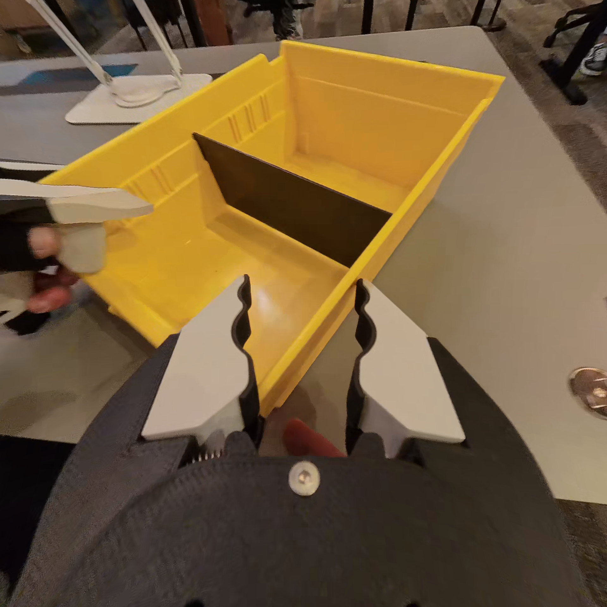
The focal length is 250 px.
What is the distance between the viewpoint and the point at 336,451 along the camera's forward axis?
16.8 centimetres

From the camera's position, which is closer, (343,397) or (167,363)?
(167,363)

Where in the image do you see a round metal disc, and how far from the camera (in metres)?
(591, 394), 0.173 metres

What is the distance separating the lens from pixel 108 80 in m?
0.46

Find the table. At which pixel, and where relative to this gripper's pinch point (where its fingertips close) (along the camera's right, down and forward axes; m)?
(492, 262), offset (0.170, -0.022, 0.077)

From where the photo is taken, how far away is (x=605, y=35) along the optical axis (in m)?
1.60

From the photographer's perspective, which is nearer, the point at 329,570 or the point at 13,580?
the point at 329,570

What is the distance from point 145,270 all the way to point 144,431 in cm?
22.1

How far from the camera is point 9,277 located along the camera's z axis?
0.585 feet

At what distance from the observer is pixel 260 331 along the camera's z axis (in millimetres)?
212

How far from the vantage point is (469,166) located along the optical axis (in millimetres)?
296

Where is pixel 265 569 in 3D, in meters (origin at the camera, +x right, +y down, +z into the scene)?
(-0.006, 0.041, 0.039)

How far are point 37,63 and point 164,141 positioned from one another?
2.519 ft

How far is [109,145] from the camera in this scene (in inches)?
7.24

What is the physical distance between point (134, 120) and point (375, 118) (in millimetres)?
395

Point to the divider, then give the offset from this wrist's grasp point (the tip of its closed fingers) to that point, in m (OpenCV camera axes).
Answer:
(295,203), offset (-0.007, -0.067, 0.056)

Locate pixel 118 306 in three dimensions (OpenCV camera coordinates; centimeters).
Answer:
(-12.1, 0.2, 16.7)

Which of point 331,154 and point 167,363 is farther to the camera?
point 331,154

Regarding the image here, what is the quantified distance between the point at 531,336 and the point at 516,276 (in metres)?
0.06

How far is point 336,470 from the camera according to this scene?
0.167ft
